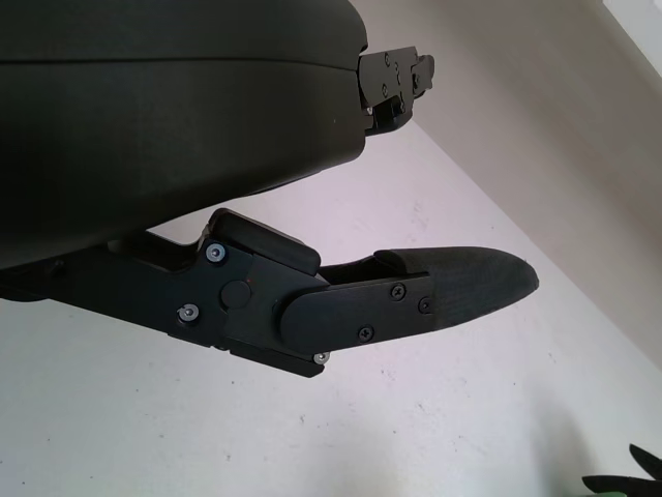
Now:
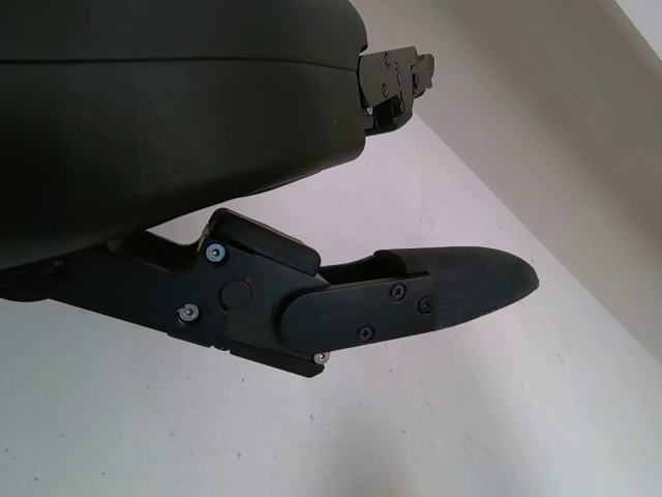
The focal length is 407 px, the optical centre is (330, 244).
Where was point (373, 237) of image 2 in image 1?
[365, 239]
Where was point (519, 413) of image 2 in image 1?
[512, 414]
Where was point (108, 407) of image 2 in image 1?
[100, 410]
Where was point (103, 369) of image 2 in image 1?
[96, 373]
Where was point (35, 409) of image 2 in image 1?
[29, 413]
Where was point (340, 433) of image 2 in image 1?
[331, 434]
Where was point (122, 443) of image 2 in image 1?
[114, 445]
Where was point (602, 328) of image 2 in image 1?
[597, 329]
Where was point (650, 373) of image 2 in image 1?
[645, 373]
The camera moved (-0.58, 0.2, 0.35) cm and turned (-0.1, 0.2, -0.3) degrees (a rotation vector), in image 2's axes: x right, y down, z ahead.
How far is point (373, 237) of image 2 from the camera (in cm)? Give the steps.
In image 1: (365, 239)
Lens distortion: small
Without the rotation = (365, 239) rotated by (0.1, -0.2, 0.3) degrees = (364, 238)
Disparity in x = 364 - 373 = -9 px, too small to triangulate
Depth by eye ≈ 29.6 cm
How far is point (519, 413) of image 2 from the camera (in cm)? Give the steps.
In image 1: (512, 414)
Lens distortion: small
Without the rotation = (512, 414) rotated by (0.1, -0.2, 0.3) degrees = (509, 414)
Disparity in x = 509 - 519 = -10 px
Pixels from centre = 509 - 330 = 179 px
Depth = (focal length · move right - pixels from centre · move ahead) / disparity = (407 · (-0.58) - 179 · 0.35) / (-10) = (-236.06 - 62.65) / (-10) = -298.71 / (-10) = 29.9 cm
